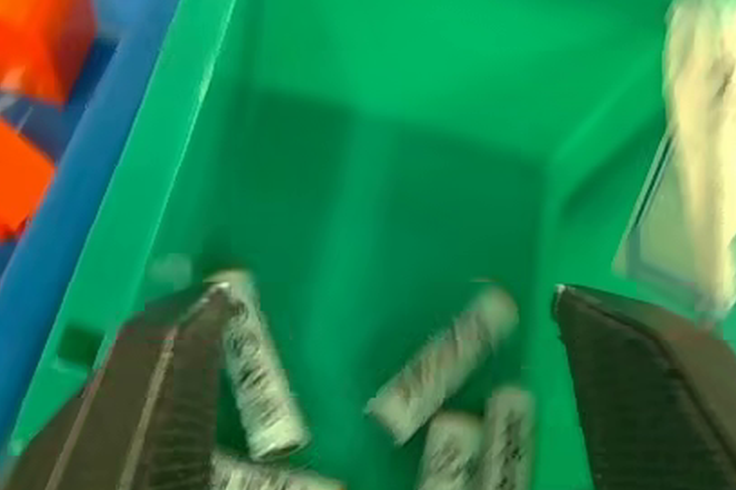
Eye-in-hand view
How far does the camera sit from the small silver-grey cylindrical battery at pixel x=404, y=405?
About 0.180 m.

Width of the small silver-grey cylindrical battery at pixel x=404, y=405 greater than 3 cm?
Nope

